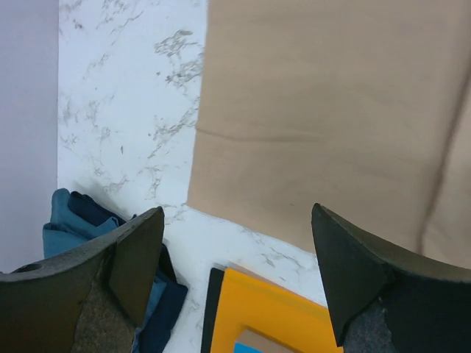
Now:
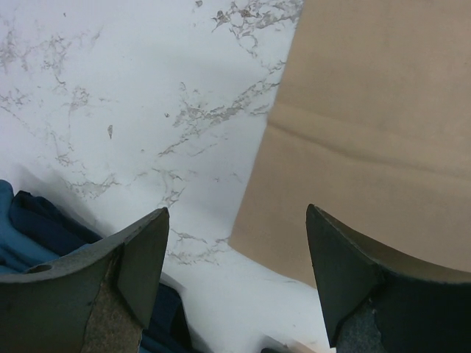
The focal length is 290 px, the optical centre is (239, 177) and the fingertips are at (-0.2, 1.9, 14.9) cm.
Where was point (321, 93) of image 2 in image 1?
[218, 110]
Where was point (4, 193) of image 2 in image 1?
[64, 194]
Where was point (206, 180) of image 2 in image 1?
[172, 168]
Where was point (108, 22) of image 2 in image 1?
[117, 89]
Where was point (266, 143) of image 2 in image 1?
[197, 140]
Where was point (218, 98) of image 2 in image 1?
[172, 120]
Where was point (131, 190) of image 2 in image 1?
[135, 183]
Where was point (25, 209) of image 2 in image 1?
[77, 199]
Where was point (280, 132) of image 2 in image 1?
[203, 133]
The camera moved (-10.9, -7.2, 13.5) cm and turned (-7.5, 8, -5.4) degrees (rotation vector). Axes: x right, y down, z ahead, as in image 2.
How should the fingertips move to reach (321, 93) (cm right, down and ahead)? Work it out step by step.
In image 1: (218, 110)
Lens distortion: small
Corrected for the turn = (218, 110) rotated by (7.5, -8, 5.4) degrees = (184, 63)
Disparity in x = 184 - 321 = -137 px
Pixels from centre = 184 - 239 = -55 px
Depth = (focal length × move right - pixels from centre × move ahead) / disparity = (290 × (-10.9) - (-55) × 13.5) / (-137) = (-3161 - (-742.5)) / (-137) = -2418.5 / (-137) = 17.7 cm
Right of the camera = (x - centre x) × depth / focal length = (321 - 239) × 17.7 / 290 = 5.0 cm
Down from the camera = (y - centre y) × depth / focal length = (93 - 177) × 17.7 / 290 = -5.1 cm
Offset = (right, down, depth) - fingertips = (5.0, -5.1, 17.7) - (-0.2, 1.9, 14.9) = (5.2, -7.0, 2.8) cm
Would closing now pinch that exact spot? no
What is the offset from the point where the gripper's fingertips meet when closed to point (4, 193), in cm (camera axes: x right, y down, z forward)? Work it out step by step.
In image 1: (64, 194)
Lens distortion: small
Corrected for the turn = (64, 194) rotated by (7.5, -8, 5.4) degrees = (3, 135)
Disparity in y = 135 - 193 = -58 px
Pixels from centre = 135 - 177 = -42 px
Depth = (focal length × move down - pixels from centre × move ahead) / disparity = (290 × (-7.2) - (-42) × 13.5) / (-58) = (-2088 - (-567)) / (-58) = -1521 / (-58) = 26.2 cm
Right of the camera ≈ -21.6 cm
Down from the camera ≈ 1.5 cm
Offset = (right, down, depth) - fingertips = (-21.6, 1.5, 26.2) - (-0.2, 1.9, 14.9) = (-21.4, -0.4, 11.3) cm
Would closing now pinch that exact spot? no
